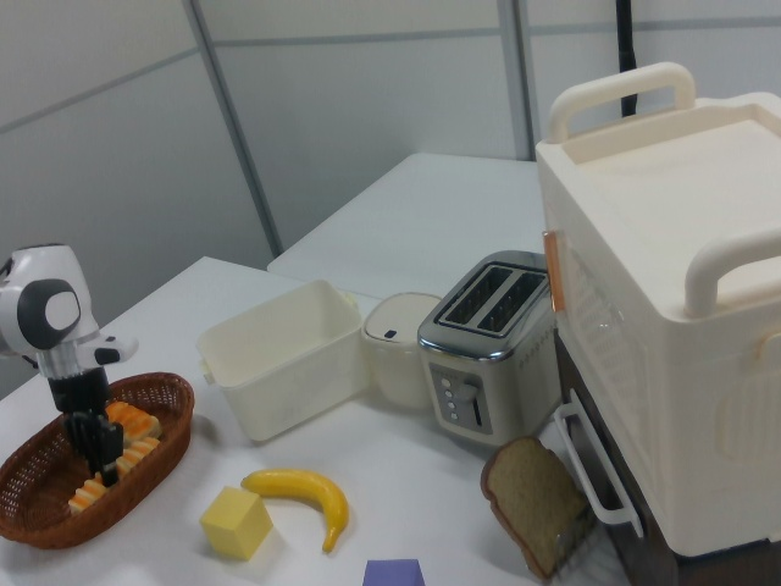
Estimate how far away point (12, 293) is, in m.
0.910
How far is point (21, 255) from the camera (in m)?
0.979
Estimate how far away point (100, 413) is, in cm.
104.9
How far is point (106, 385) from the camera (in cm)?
106.7
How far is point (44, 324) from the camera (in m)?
0.918
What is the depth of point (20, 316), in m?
0.900
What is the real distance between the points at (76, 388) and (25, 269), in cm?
18.2
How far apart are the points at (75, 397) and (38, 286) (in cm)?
18.2
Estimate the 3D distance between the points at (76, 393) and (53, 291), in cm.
16.7
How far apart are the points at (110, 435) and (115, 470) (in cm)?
7.7
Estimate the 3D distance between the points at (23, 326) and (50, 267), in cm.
10.5
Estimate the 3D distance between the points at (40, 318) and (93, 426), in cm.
20.7
